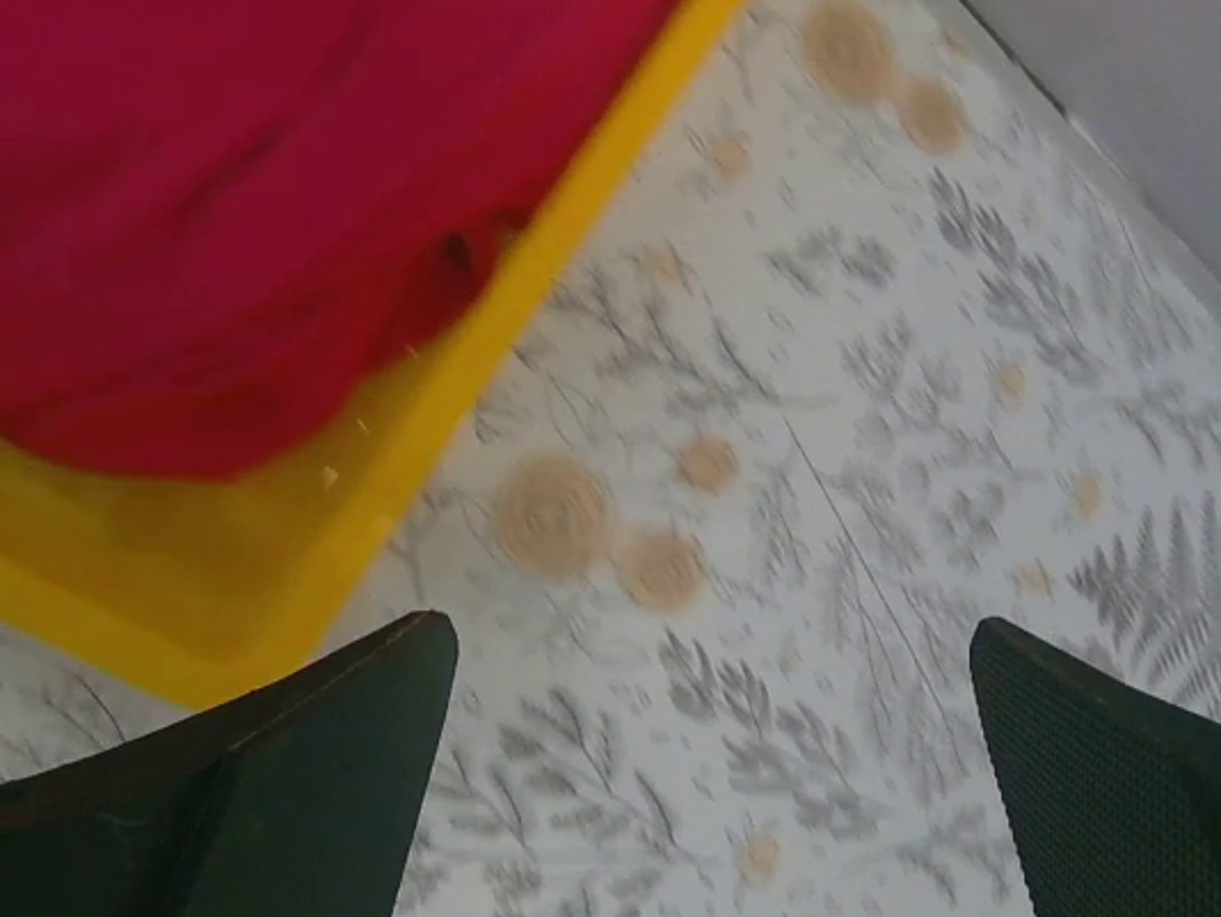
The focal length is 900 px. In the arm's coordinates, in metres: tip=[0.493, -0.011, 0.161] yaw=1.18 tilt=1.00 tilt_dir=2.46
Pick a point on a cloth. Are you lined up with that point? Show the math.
Cloth: pixel (257, 165)
Spot straight below the gripper: (523, 610)
Offset right in the image ~ -0.076 m
Offset up in the image ~ 0.110 m
Image right, in the arm's axes = (cos(yaw), sin(yaw)) = (cos(1.18), sin(1.18)) = (0.381, 0.925)
Image up, in the arm's axes = (-sin(yaw), cos(yaw)) = (-0.925, 0.381)
Move = offset right * image right + offset up * image up = -0.076 * (0.381, 0.925) + 0.110 * (-0.925, 0.381) = (-0.131, -0.028) m
Goal = tip + move = (0.493, -0.011) + (-0.131, -0.028) = (0.362, -0.039) m
Length of the move = sqrt((-0.131)**2 + (-0.028)**2) = 0.134 m
Lined up (within 0.02 m)? 0.134 >= 0.02, so no
